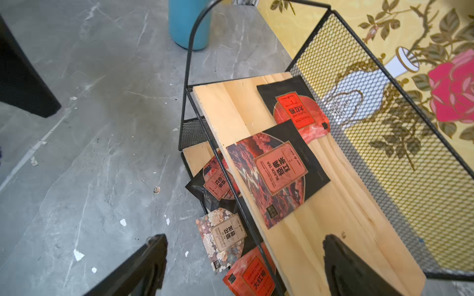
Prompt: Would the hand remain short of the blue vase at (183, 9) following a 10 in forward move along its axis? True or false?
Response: true

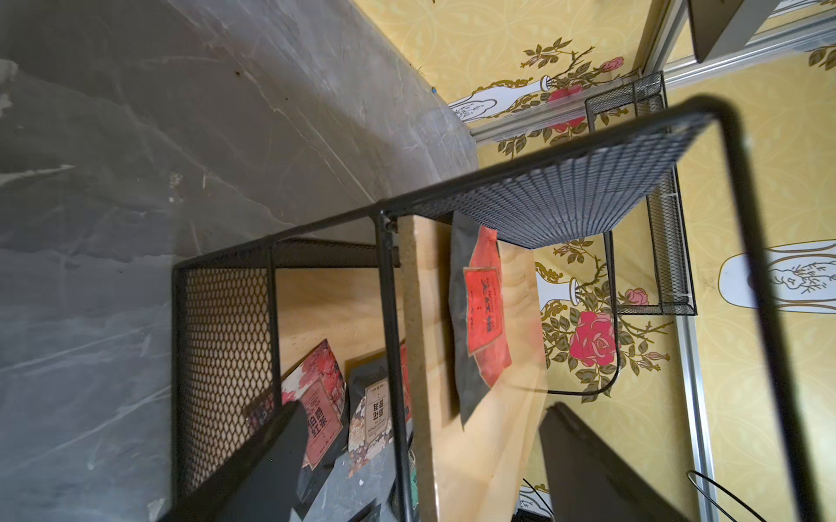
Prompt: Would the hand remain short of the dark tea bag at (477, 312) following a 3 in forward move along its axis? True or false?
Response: false

